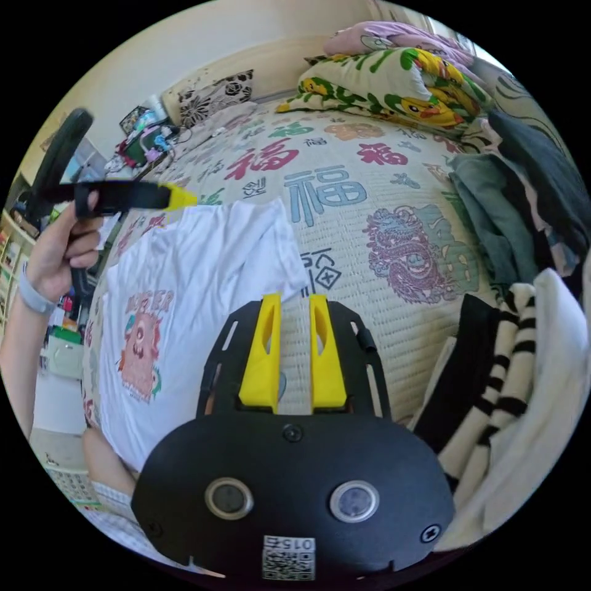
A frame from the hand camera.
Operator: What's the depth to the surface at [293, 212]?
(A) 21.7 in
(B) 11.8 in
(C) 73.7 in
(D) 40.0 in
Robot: B
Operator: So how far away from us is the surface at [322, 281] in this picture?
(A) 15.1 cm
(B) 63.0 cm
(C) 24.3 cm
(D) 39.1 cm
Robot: C
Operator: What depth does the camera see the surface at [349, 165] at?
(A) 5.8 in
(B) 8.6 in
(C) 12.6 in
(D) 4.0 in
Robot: C
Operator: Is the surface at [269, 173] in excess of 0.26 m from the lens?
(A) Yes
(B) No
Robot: A
